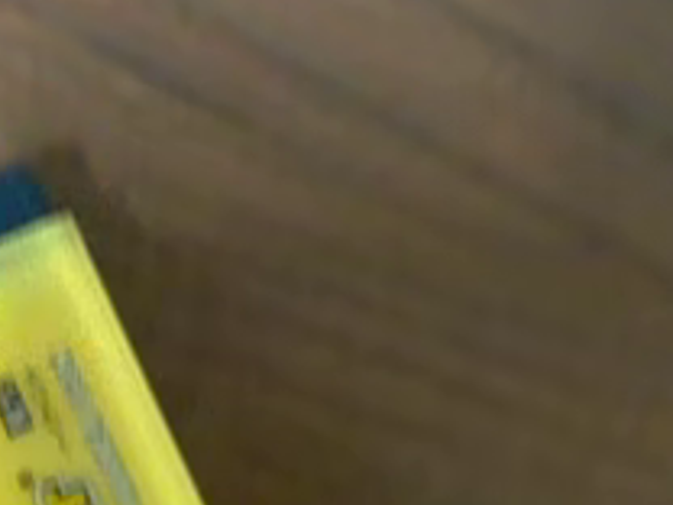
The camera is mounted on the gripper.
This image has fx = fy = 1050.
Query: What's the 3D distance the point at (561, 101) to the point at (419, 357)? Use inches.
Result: around 1.6in
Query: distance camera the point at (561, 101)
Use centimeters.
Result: around 14.7cm
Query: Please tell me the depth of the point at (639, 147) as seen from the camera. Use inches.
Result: around 5.9in
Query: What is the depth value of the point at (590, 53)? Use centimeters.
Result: around 14.9cm
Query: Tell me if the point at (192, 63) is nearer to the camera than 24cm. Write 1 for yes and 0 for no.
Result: 1
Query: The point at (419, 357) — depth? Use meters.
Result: around 0.140m
